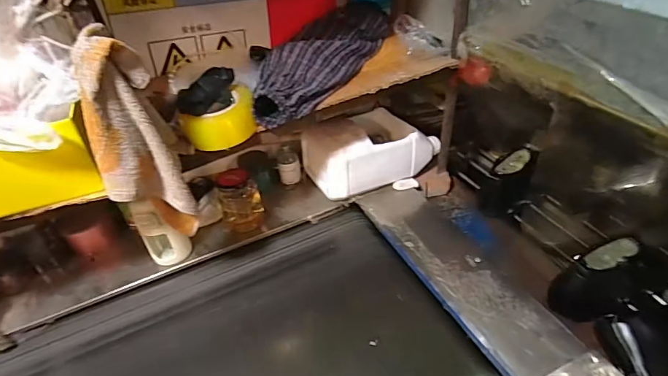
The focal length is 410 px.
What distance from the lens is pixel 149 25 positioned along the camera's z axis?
752mm

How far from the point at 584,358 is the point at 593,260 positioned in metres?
0.16

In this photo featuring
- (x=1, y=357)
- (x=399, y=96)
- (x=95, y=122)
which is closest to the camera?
(x=95, y=122)

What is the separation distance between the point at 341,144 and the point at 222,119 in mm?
296

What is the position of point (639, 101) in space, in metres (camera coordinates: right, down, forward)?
(0.388, -0.111, 0.528)

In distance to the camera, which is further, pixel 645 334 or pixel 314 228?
pixel 314 228

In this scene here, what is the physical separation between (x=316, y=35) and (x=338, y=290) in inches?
19.67

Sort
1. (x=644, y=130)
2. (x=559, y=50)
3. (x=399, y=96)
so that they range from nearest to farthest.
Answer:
(x=644, y=130) → (x=559, y=50) → (x=399, y=96)

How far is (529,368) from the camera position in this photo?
60.0 cm

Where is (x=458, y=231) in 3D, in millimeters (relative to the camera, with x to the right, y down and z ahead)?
(255, 90, 852)

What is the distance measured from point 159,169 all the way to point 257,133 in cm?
17.7

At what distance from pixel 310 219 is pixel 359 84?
0.31m

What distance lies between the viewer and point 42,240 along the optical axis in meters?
0.82

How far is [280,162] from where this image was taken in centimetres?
96.2

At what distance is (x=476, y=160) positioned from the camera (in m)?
1.21

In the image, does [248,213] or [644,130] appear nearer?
[644,130]

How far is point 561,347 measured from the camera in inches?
24.22

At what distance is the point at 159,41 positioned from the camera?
775mm

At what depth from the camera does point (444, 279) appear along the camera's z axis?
2.389 ft

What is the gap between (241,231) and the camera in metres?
0.88

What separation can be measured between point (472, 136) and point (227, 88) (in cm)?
77.8

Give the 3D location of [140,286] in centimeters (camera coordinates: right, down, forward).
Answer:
(-37.7, 19.1, 80.1)

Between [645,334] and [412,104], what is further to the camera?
[412,104]
